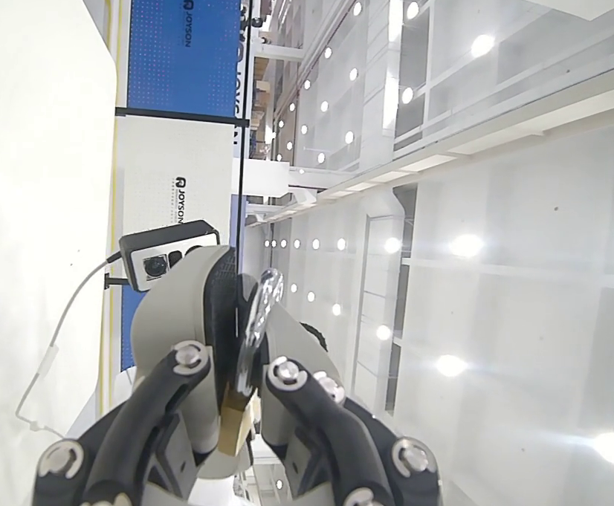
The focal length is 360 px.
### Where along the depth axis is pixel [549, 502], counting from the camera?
around 5.54 m

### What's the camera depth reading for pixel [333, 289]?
around 9.50 m

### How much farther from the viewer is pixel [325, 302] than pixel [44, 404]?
around 9.30 m

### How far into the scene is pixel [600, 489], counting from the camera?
around 5.10 m

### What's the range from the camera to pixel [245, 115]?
around 3.26 m

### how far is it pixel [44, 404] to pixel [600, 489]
around 7.27 m

